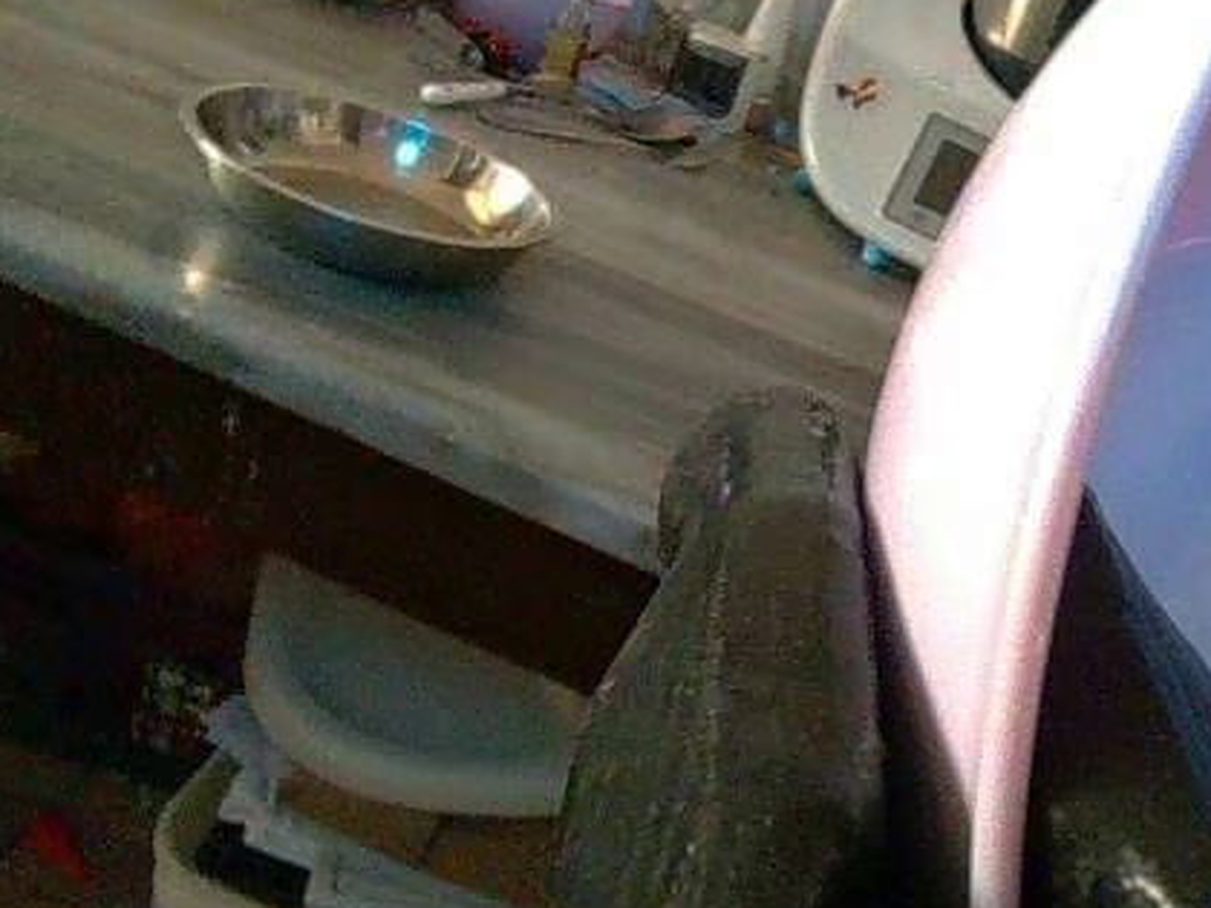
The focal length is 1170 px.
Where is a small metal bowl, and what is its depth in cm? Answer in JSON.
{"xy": [356, 185], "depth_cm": 48.4}
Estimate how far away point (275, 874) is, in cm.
78.5
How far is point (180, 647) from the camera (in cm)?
97.7
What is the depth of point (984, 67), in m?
0.776
